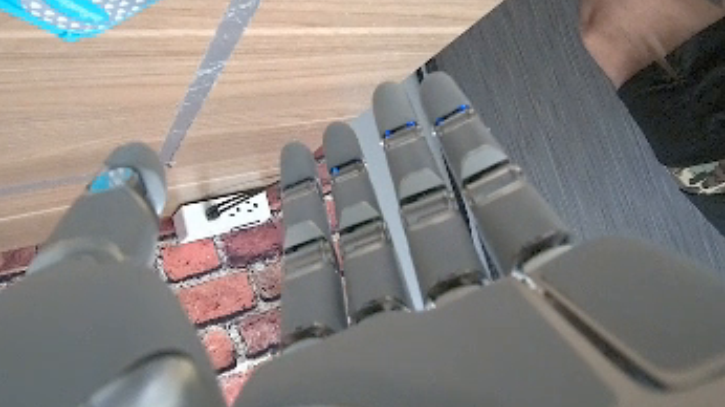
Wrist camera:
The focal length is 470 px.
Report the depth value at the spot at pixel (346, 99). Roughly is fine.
about 48 centimetres

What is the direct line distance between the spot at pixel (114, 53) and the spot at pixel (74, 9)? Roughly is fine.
about 10 centimetres

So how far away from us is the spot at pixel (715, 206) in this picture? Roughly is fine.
about 77 centimetres

